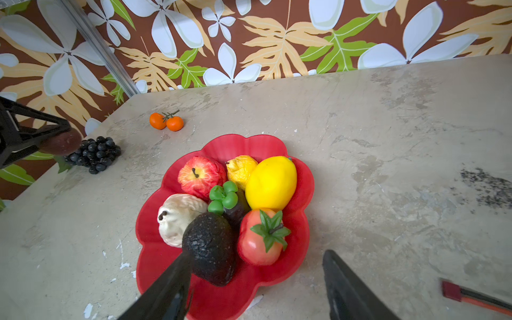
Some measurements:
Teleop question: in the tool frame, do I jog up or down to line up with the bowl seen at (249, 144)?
down

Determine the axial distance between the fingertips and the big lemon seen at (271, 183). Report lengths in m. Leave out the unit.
0.129

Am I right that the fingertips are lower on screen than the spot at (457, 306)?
no

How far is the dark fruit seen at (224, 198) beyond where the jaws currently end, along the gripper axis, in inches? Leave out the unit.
5.2

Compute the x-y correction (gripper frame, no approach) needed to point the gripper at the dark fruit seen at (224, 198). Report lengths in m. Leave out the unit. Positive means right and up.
(-0.039, -0.064)

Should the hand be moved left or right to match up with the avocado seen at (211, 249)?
left

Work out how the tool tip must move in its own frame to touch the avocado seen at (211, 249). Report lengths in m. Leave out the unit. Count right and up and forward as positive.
(-0.044, -0.074, 0.065)

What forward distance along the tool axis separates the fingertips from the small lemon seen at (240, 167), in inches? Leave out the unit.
7.1

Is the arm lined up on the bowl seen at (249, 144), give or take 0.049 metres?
yes

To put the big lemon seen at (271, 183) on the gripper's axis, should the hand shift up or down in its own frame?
down

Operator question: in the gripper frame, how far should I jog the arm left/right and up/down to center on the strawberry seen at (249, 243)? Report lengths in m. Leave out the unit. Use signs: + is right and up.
(-0.004, -0.072)

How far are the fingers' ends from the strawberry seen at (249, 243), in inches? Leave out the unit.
4.0

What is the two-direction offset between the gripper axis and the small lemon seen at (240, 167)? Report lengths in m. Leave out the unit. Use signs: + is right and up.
(-0.020, -0.047)

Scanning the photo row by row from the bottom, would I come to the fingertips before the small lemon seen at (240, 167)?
yes

